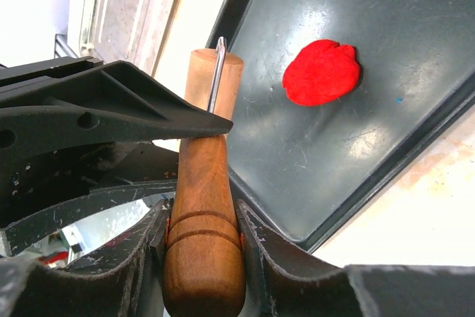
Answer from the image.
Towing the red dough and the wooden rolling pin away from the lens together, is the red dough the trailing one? No
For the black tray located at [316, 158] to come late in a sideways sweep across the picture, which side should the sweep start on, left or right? Left
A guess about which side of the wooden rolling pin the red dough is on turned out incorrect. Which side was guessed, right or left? Left
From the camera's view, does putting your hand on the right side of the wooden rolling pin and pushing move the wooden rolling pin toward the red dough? No
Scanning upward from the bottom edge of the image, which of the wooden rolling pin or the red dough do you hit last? The red dough
